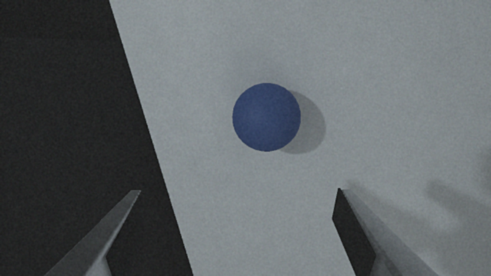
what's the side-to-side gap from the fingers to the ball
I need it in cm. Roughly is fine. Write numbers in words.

two centimetres right

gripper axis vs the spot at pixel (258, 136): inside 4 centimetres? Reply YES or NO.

YES

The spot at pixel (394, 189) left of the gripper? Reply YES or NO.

NO

